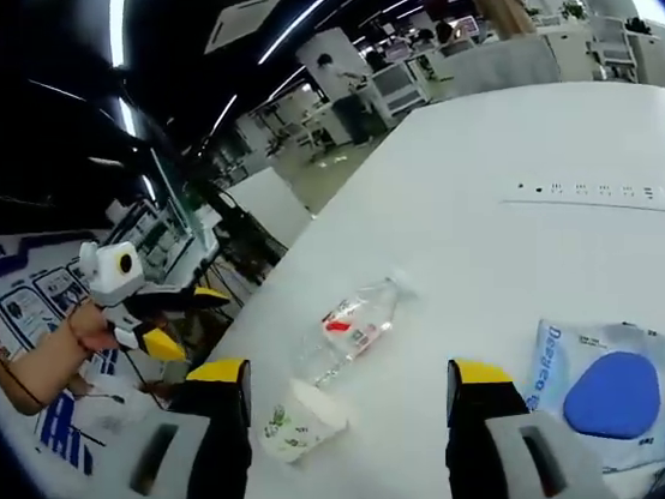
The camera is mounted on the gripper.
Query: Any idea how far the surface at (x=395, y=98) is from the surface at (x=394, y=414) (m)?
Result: about 2.920 meters
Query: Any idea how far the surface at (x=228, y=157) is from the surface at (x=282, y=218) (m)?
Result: about 3.817 meters
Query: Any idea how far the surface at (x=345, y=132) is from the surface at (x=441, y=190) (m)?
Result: about 3.935 meters
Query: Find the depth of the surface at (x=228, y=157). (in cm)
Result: about 496.9 centimeters
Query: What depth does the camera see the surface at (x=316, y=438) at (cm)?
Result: about 20.2 centimeters
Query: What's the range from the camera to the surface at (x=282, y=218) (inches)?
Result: about 83.8 inches
